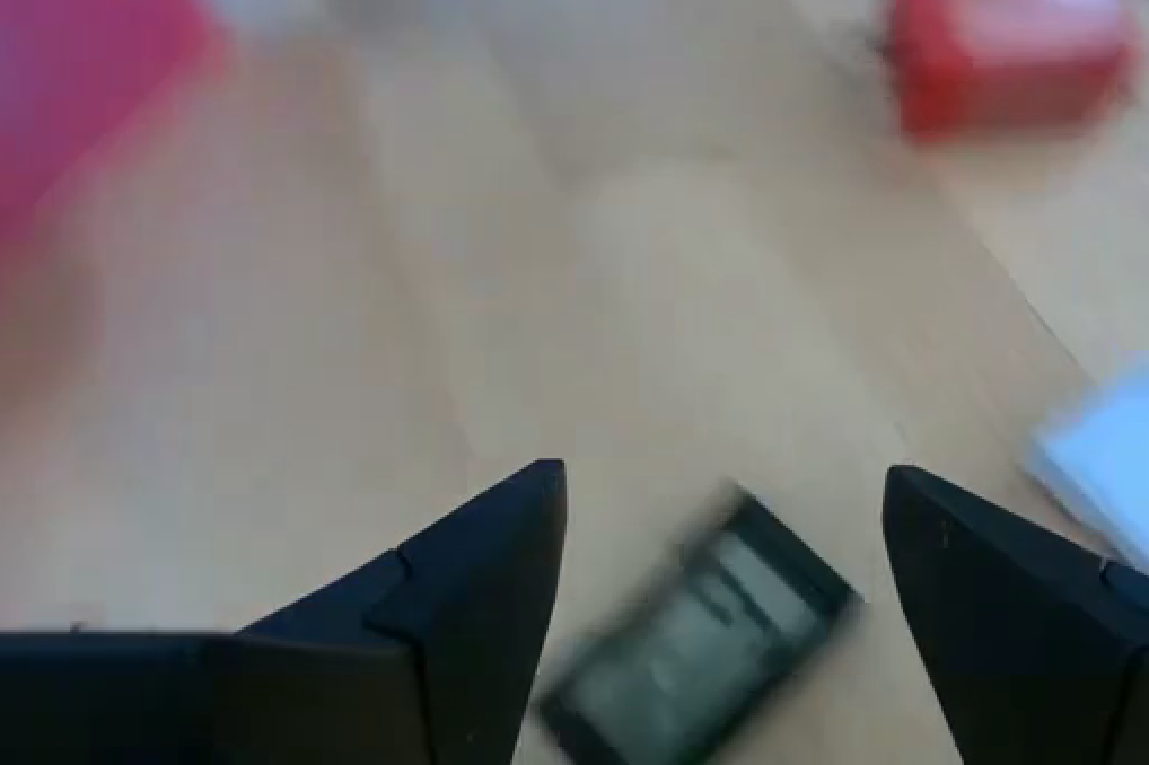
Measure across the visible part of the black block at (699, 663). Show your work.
Physical size ~ 3.2 cm
Endpoints: (635, 599), (751, 716)
Size in pixels = sqrt((751 - 635)**2 + (716 - 599)**2) = 165 px
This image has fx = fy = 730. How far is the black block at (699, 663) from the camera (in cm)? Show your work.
Depth = focal length * physical size / size in pixels = 730 * 3.2 / 165 = 14.2 cm
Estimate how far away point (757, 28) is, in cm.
23.4
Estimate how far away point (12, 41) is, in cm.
20.0
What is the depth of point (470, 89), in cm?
23.6
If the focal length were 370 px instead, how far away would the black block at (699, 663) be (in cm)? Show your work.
Depth = focal length * physical size / size in pixels = 370 * 3.2 / 165 = 7.2 cm
